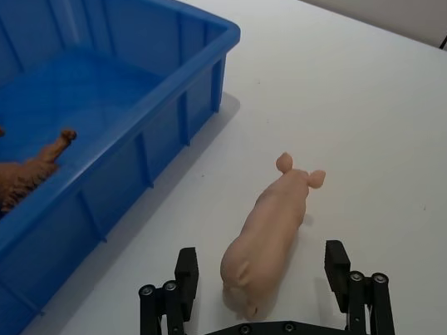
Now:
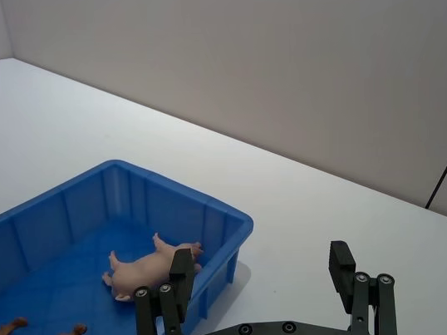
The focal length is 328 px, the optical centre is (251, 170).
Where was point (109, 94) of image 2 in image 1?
out of view
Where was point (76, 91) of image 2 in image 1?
out of view
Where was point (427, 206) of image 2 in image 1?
[442, 46]
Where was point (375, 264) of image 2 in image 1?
[382, 98]
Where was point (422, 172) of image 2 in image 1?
[443, 0]
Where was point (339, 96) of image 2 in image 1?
out of view
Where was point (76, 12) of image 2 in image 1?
out of view
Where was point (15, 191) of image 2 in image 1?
out of view
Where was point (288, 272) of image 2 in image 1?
[283, 103]
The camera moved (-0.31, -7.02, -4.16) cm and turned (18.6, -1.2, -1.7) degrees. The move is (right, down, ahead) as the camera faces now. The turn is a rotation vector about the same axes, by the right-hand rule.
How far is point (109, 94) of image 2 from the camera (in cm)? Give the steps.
Same point in image 1: out of view, so can't triangulate
Estimated depth ≈ 67.6 cm
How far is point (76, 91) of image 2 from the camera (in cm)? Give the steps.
Same point in image 1: out of view, so can't triangulate
Estimated depth ≈ 66.5 cm
